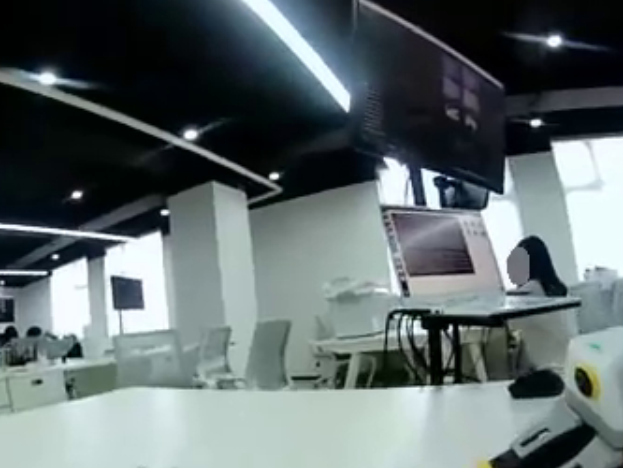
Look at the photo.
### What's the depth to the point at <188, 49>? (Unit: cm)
Close to 254.6 cm.

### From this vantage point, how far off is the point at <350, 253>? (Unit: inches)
The point at <350, 253> sits about 192.8 in away.

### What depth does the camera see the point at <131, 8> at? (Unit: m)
Its depth is about 2.014 m.

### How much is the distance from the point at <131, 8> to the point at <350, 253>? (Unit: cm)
Around 369.2 cm.

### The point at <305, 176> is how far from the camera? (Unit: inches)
Close to 197.2 in.

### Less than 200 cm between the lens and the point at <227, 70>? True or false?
false

